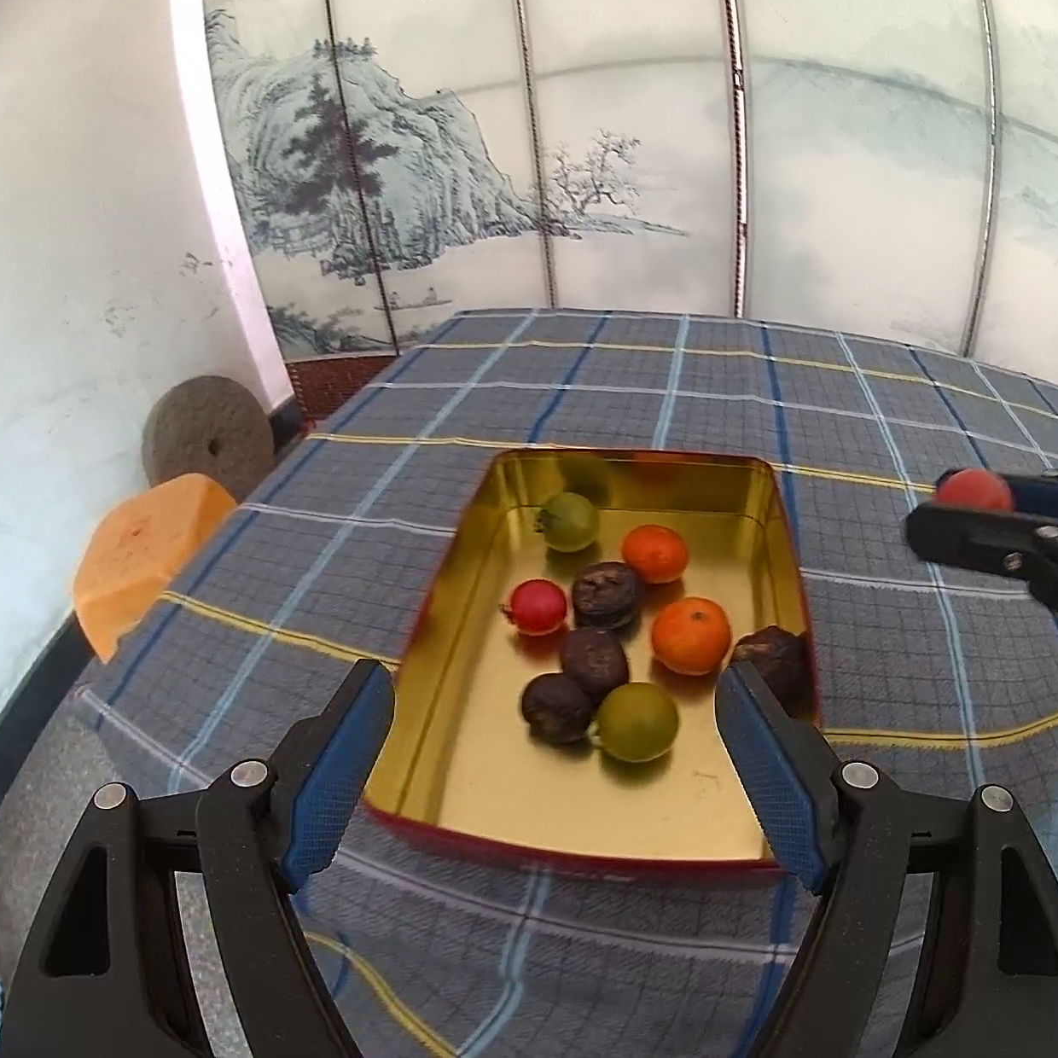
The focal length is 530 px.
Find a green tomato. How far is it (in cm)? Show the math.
Pixel: (571, 524)
Endpoints: (545, 541), (592, 505)
Size in pixels = sqrt((592 - 545)^2 + (541 - 505)^2) = 59 px
Real size ≈ 3.5 cm
Distance = focal length * real size / size in pixels = 530 * 3.5 / 59 = 31.4 cm
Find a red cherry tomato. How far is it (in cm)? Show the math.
Pixel: (537, 605)
Endpoints: (516, 629), (558, 586)
Size in pixels = sqrt((558 - 516)^2 + (629 - 586)^2) = 60 px
Real size ≈ 3.1 cm
Distance = focal length * real size / size in pixels = 530 * 3.1 / 60 = 27.4 cm
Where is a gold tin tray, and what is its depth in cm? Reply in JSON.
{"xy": [462, 778], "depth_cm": 22.1}
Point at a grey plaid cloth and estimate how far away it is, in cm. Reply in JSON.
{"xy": [950, 682], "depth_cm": 21.8}
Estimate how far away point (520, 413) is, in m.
0.469
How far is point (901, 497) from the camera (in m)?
0.335
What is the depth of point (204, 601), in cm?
32.3
